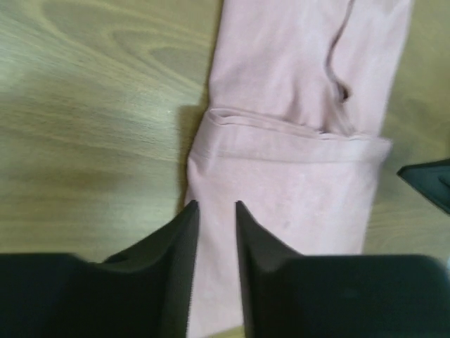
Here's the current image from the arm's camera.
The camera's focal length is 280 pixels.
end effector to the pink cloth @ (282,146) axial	7.3cm
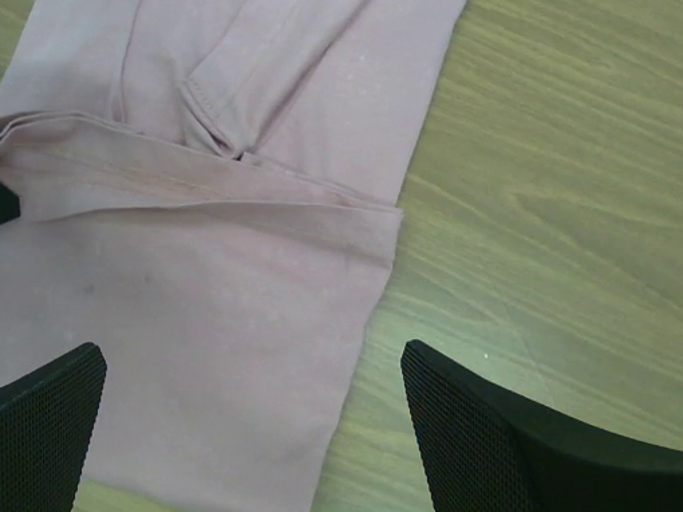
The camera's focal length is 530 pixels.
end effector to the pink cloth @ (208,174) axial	16.1cm
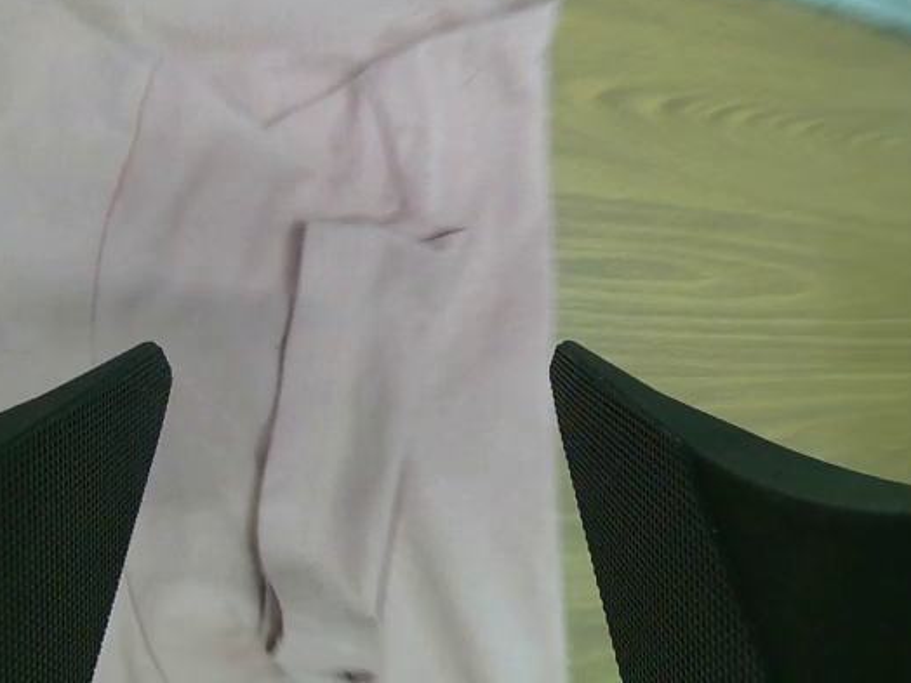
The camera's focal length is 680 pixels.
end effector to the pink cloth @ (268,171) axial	10.7cm
